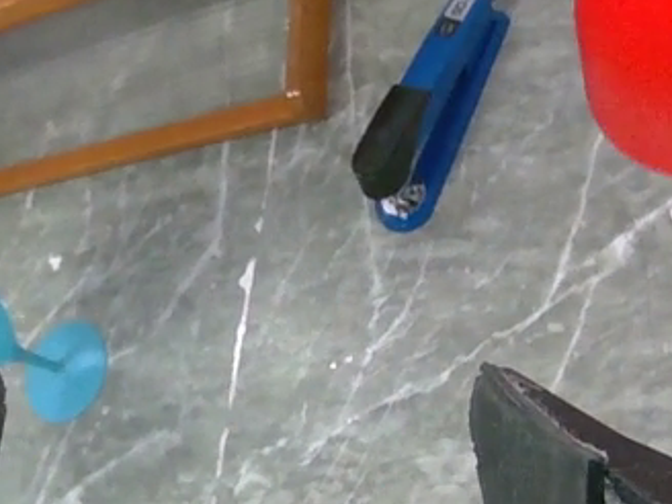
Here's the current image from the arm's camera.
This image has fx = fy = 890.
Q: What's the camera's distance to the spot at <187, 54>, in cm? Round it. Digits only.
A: 68
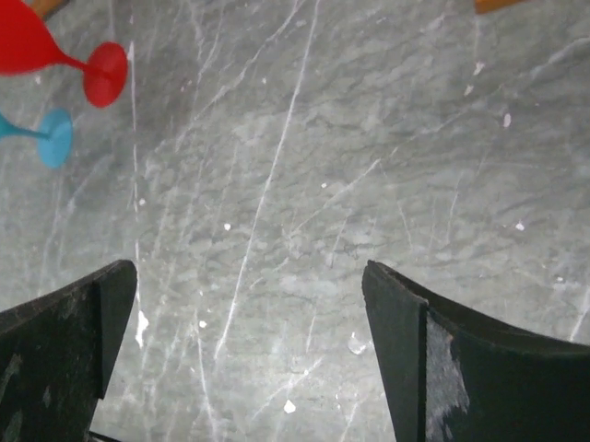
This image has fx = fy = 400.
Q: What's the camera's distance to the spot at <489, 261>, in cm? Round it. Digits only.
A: 27
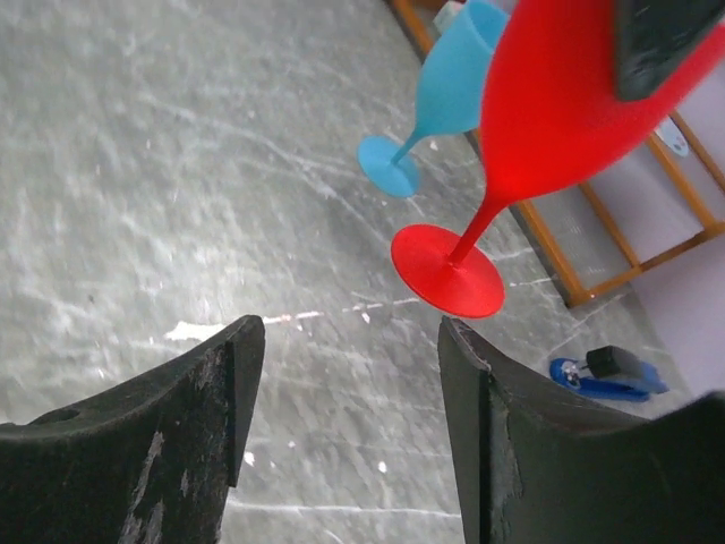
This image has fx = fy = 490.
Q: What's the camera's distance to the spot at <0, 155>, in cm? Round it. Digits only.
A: 30
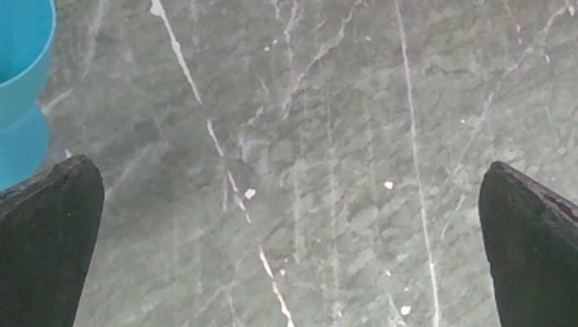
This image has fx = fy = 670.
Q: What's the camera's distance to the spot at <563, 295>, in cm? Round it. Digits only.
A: 10
